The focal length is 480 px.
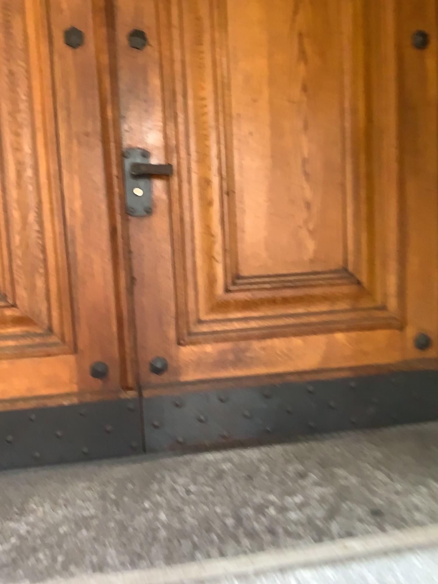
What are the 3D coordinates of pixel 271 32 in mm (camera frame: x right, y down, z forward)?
(182, -864, 1649)

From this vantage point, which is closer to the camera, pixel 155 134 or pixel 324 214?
pixel 155 134

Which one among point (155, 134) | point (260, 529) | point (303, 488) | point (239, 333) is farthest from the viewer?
point (239, 333)

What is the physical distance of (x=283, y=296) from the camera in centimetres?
175

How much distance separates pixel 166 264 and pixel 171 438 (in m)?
0.62

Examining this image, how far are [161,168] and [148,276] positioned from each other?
368 millimetres

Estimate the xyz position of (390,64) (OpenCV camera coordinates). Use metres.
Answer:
(0.61, -0.79, 1.72)

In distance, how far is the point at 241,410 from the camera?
176 cm

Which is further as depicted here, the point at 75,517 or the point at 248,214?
the point at 248,214

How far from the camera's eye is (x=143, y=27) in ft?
5.21

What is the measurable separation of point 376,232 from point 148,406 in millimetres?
1039

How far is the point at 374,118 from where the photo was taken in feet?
5.71

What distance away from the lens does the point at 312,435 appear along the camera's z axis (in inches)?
70.2

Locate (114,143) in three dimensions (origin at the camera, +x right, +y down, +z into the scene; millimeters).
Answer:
(-348, -475, 1621)

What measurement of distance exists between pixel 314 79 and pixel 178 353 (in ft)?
3.52

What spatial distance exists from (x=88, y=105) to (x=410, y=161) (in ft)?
3.80

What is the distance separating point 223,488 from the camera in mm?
1473

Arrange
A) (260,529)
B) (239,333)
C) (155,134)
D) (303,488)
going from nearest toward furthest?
(260,529), (303,488), (155,134), (239,333)

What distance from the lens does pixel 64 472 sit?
159 centimetres

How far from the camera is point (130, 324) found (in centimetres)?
167

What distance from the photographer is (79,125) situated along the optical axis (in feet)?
5.23

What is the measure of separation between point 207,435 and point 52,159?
1090 mm

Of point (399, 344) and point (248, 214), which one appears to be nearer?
point (248, 214)
